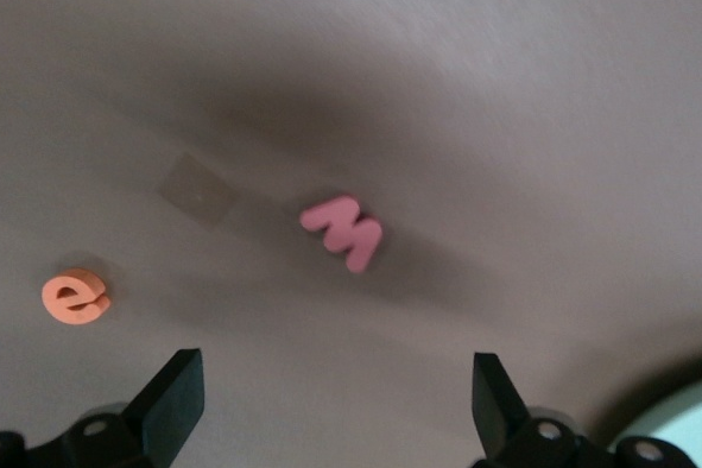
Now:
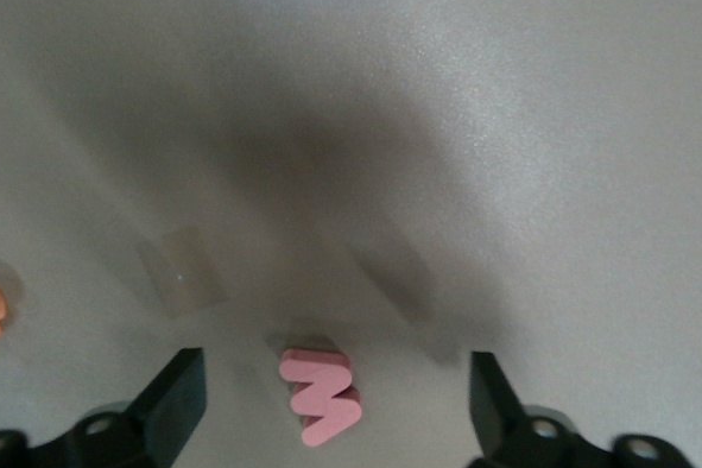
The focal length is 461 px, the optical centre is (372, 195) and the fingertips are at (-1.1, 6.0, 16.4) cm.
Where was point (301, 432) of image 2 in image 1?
[344, 264]
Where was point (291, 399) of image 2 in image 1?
[323, 243]
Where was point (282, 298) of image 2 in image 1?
[277, 173]
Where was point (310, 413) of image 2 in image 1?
[342, 247]
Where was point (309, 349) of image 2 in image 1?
[319, 202]
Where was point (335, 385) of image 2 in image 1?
[349, 216]
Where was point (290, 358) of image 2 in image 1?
[306, 213]
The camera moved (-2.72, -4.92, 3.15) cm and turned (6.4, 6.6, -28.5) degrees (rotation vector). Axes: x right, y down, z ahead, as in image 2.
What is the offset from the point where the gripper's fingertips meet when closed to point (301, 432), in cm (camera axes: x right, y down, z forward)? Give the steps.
In image 1: (344, 264)
Lens distortion: small
Without the rotation = (344, 264) rotated by (-6.4, -6.6, 28.5) degrees = (247, 281)
Disparity in y = 281 - 432 = -151 px
Pixels from centre = 281 - 195 = 86 px
Depth = (focal length * move down - pixels from centre * move ahead) / disparity = (461 * (-4.92) - 86 * 3.15) / (-151) = (-2268.12 - 270.9) / (-151) = -2539.02 / (-151) = 16.8 cm
Right of the camera = (x - centre x) * depth / focal length = (301 - 372) * 16.8 / 461 = -2.6 cm
Down from the camera = (y - centre y) * depth / focal length = (432 - 195) * 16.8 / 461 = 8.6 cm
From the fingertips = (right, down, depth) - fingertips = (-2.6, 8.6, 16.8) - (-1.1, 6.0, 16.4) = (-1.5, 2.6, 0.4) cm
Is that point where the fingertips would close? no
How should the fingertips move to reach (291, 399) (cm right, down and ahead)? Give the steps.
In image 1: (323, 243)
Lens distortion: small
Without the rotation = (323, 243) rotated by (-6.4, -6.6, 28.5) degrees = (239, 252)
Disparity in y = 252 - 399 = -147 px
Pixels from centre = 252 - 195 = 57 px
Depth = (focal length * move down - pixels from centre * move ahead) / disparity = (461 * (-4.92) - 57 * 3.15) / (-147) = (-2268.12 - 179.55) / (-147) = -2447.67 / (-147) = 16.7 cm
Right of the camera = (x - centre x) * depth / focal length = (291 - 372) * 16.7 / 461 = -2.9 cm
Down from the camera = (y - centre y) * depth / focal length = (399 - 195) * 16.7 / 461 = 7.4 cm
From the fingertips = (right, down, depth) - fingertips = (-2.9, 7.4, 16.7) - (-1.1, 6.0, 16.4) = (-1.8, 1.4, 0.3) cm
Is that point where the fingertips would close? maybe
